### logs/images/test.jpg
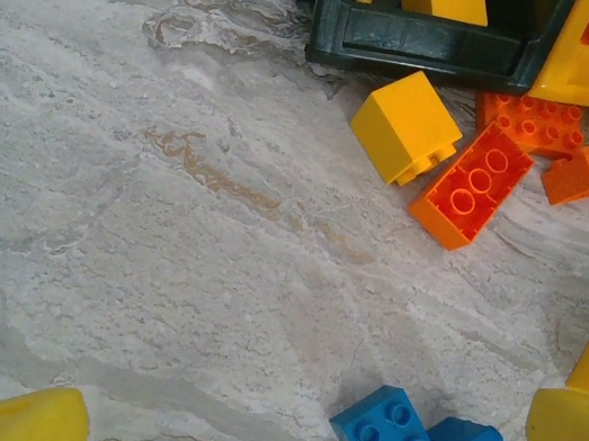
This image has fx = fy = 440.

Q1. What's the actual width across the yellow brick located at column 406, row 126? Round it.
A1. 4 centimetres

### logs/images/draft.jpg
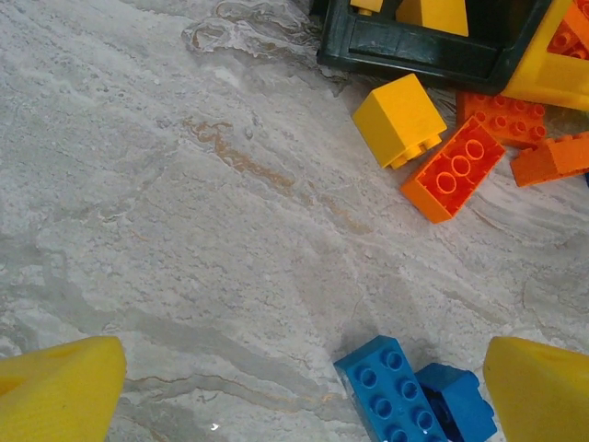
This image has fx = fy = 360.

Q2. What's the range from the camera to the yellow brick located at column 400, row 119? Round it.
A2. 20 centimetres

